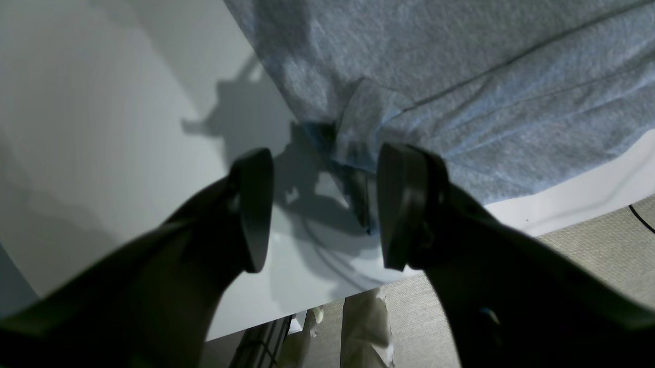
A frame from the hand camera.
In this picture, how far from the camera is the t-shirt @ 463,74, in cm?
22 cm
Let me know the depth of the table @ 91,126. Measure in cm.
28 cm
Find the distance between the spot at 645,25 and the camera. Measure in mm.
191 mm
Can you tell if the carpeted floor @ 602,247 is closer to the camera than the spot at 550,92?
no
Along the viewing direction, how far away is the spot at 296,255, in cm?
29 cm
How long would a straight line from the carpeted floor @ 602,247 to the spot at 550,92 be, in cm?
119 cm
